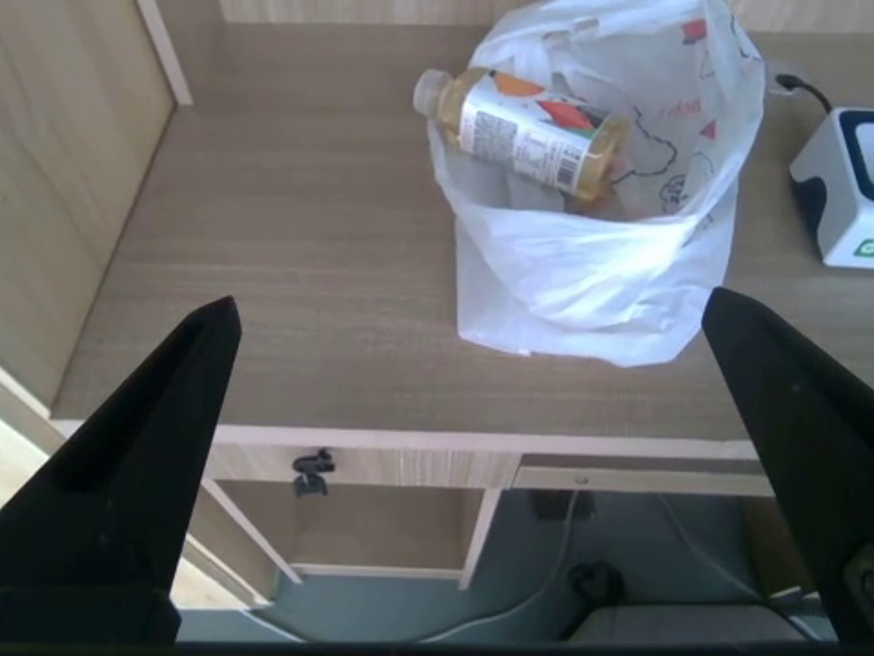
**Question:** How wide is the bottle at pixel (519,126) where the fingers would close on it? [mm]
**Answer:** Roughly 65 mm.

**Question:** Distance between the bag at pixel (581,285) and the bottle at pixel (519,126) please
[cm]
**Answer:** The distance is about 18.4 cm.

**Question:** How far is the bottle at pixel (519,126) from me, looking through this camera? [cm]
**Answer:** The depth is 45.6 cm.

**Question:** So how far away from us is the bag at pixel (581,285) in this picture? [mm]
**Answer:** I'd estimate 327 mm.

